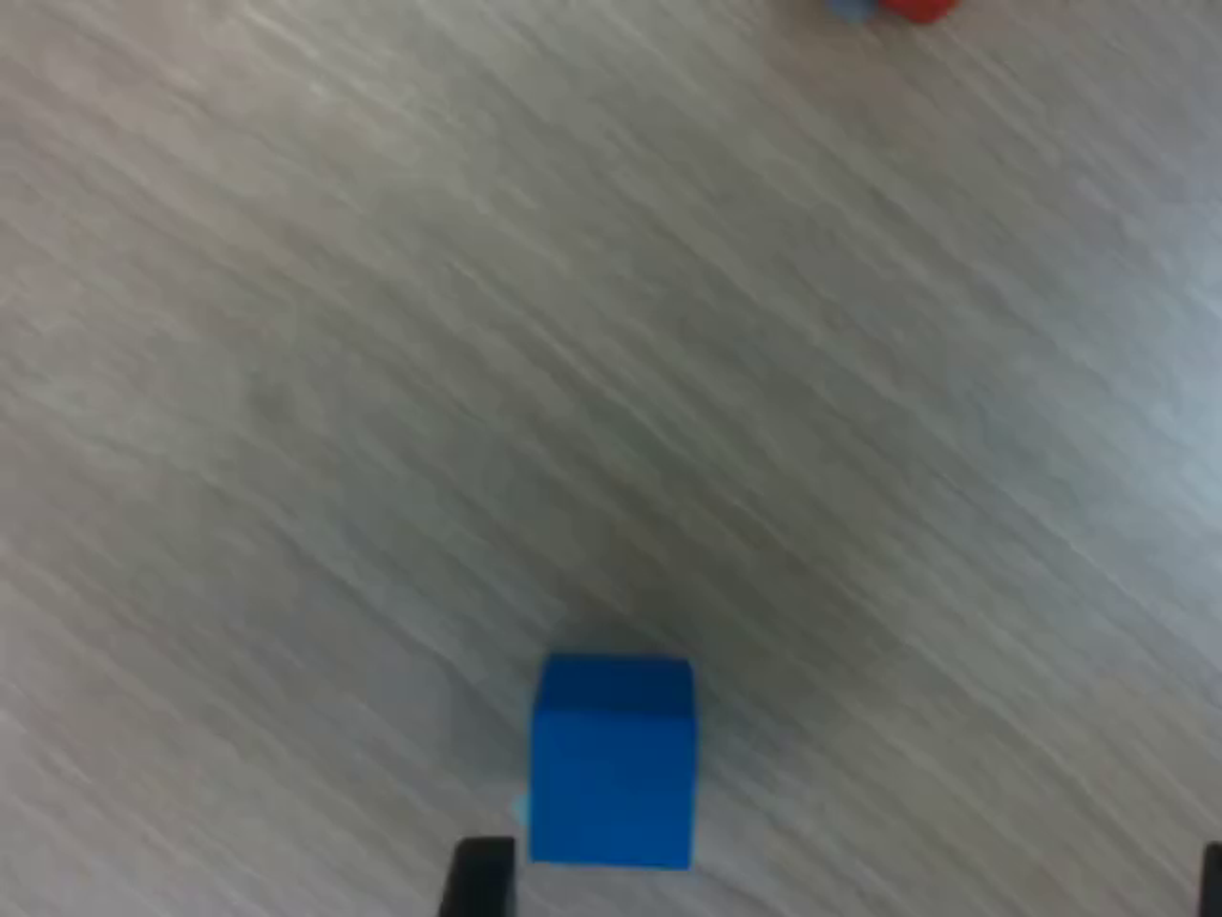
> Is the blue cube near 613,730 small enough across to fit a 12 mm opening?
No
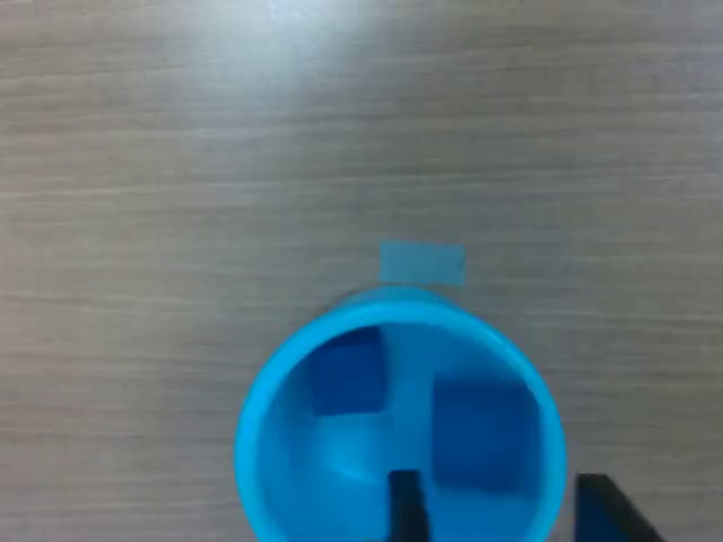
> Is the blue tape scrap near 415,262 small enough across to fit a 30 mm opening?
Yes
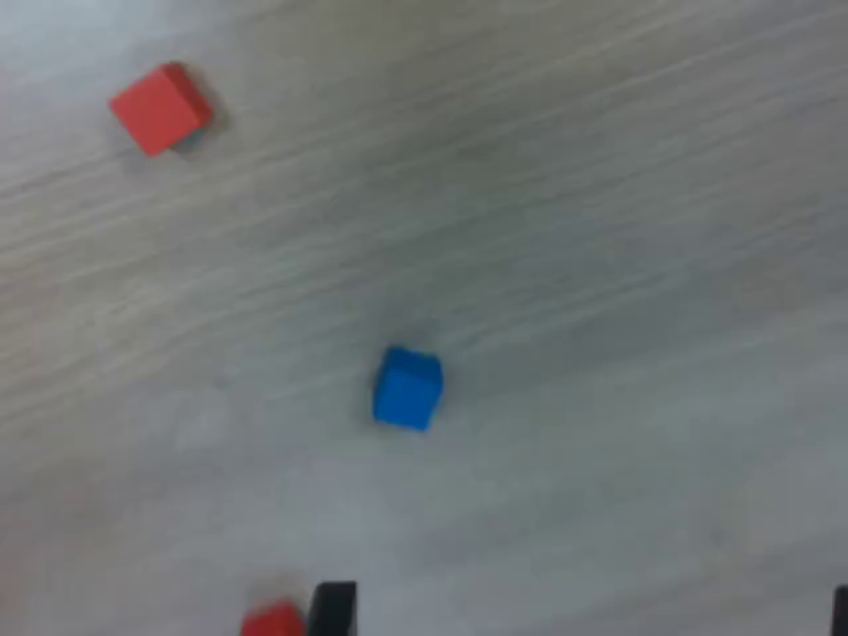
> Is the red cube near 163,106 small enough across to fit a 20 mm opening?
No
